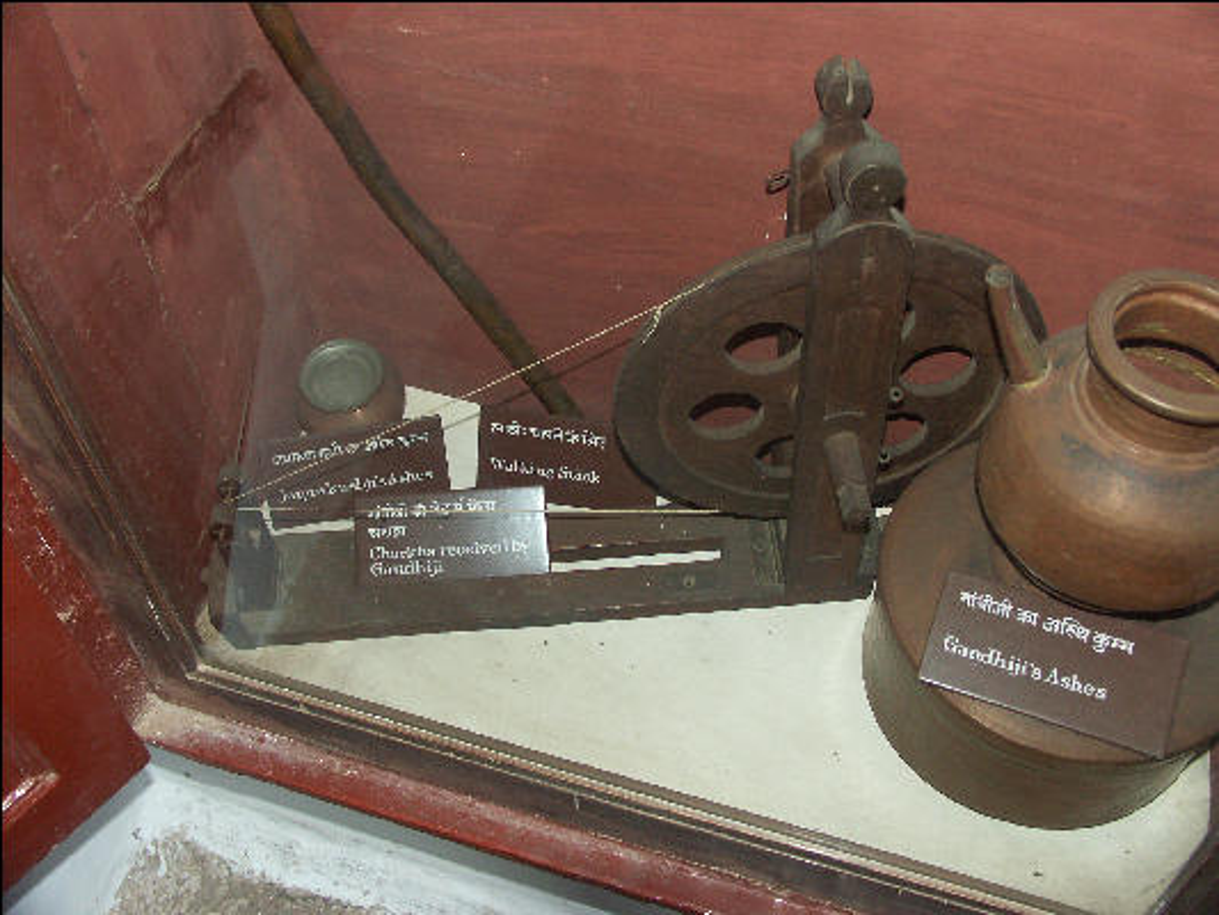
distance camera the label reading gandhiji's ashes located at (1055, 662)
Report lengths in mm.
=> 1118mm
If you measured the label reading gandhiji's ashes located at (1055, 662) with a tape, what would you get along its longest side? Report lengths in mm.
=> 145mm
